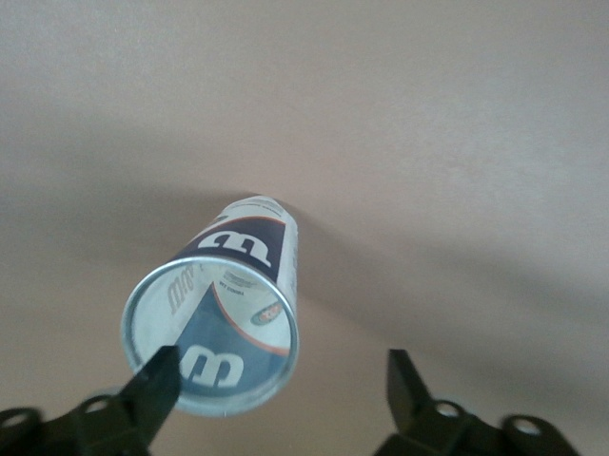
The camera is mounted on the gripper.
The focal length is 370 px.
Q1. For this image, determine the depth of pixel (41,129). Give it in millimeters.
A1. About 331 mm.

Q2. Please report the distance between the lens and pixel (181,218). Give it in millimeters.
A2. Pixel (181,218) sits about 351 mm away.

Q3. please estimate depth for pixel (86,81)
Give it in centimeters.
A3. It's 32.2 cm away.

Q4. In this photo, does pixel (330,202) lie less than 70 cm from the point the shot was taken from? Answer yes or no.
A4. yes

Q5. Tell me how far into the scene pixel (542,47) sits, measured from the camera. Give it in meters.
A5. Its depth is about 0.320 m.

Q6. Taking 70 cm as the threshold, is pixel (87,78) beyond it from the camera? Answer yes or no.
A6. no

